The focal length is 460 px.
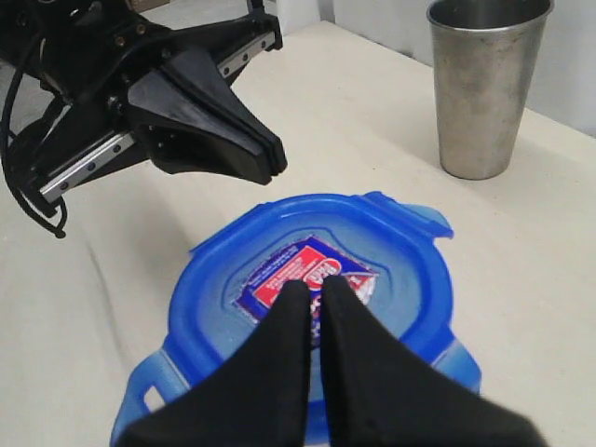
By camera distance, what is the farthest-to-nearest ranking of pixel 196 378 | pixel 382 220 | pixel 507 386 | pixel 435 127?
pixel 435 127, pixel 507 386, pixel 382 220, pixel 196 378

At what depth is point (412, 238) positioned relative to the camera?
138mm

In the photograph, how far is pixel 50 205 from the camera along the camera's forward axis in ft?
0.693

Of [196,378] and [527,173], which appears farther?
[527,173]

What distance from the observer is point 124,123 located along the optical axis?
0.219 m

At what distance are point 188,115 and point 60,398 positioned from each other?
0.243m

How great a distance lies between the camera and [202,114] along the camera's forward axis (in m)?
0.198

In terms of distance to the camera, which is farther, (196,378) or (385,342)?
(196,378)

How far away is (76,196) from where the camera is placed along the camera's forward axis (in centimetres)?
49.8

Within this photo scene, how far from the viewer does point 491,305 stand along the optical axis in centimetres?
32.0

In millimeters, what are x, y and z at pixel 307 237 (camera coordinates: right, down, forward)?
(4, 10, 148)

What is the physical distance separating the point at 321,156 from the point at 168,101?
291mm

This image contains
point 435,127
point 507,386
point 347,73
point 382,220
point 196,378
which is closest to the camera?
point 196,378

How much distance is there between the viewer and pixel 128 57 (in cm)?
21.2

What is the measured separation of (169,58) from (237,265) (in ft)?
0.409

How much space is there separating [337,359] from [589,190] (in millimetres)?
386

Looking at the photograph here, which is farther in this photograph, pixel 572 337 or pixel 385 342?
pixel 572 337

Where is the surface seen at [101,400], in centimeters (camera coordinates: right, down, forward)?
(-13.2, 13.3, 31.5)

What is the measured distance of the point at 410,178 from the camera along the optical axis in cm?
43.4

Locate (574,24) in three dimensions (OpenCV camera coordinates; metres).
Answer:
(0.236, -0.154, 0.394)

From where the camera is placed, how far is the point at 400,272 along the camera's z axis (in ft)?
0.432

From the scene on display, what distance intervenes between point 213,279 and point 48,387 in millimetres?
265

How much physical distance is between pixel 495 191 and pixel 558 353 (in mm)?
155
